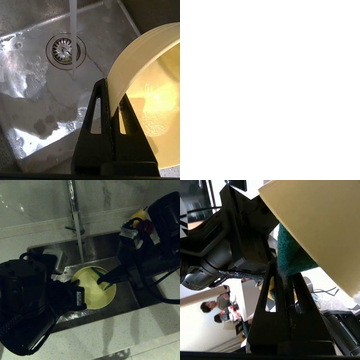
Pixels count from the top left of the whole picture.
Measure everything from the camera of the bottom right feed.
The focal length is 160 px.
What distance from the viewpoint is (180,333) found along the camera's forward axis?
362.0 centimetres

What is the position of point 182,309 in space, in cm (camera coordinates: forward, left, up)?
(342.1, 190.1, -84.6)

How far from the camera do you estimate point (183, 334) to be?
3672mm

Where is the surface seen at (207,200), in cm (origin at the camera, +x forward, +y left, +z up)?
(121.1, 47.5, 52.7)

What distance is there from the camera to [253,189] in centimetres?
54.4

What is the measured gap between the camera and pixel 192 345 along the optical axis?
3.90 metres

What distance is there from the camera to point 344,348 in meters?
0.46

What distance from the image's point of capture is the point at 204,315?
3.74m

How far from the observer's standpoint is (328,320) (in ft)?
1.75

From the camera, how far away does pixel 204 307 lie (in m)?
3.54

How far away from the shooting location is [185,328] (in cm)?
363.4
